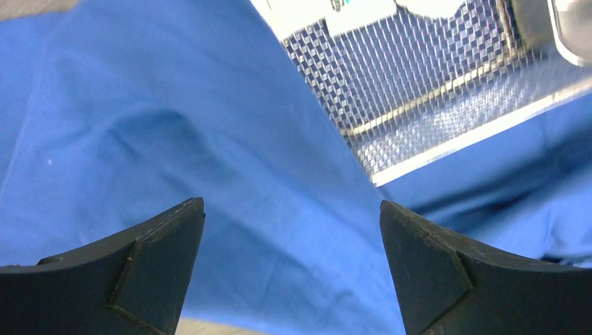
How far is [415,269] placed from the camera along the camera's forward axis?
10.5cm

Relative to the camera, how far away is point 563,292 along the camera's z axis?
0.159 ft

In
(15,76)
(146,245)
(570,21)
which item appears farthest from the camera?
(15,76)

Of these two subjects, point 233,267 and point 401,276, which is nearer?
point 401,276

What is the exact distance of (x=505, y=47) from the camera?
22.7 cm

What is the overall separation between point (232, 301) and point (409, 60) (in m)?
0.24

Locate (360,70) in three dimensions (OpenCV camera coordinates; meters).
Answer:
(0.051, -0.078, 0.237)

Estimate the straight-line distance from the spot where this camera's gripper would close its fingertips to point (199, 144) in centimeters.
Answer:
12.9

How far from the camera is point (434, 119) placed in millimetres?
241

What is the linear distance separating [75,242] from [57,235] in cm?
1.7

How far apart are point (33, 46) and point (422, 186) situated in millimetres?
347

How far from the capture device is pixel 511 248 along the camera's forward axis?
251 mm

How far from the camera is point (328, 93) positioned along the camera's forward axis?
0.24 m

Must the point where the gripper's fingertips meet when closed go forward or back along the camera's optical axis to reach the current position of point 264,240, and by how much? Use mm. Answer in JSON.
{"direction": "forward", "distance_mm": 111}

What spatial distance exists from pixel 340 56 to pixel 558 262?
26.8cm

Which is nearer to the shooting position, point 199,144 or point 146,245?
point 146,245

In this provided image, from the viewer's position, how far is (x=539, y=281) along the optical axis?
0.05m

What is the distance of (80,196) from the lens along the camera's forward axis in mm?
274

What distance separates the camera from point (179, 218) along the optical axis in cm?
11.8

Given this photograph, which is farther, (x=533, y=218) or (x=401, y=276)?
(x=533, y=218)

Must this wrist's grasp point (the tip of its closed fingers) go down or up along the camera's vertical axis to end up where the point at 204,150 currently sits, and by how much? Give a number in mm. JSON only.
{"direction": "up", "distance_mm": 34}

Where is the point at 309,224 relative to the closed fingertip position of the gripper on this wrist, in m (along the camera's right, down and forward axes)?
(0.014, 0.029, 0.111)

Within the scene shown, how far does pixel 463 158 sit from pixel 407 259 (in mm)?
185

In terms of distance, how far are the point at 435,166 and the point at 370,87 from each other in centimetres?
9.1

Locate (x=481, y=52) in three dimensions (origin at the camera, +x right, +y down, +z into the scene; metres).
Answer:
(0.142, -0.090, 0.229)

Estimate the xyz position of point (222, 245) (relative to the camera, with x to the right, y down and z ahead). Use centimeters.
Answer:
(-6.1, 6.3, 25.2)

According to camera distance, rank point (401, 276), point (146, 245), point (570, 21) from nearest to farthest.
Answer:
point (146, 245) → point (401, 276) → point (570, 21)
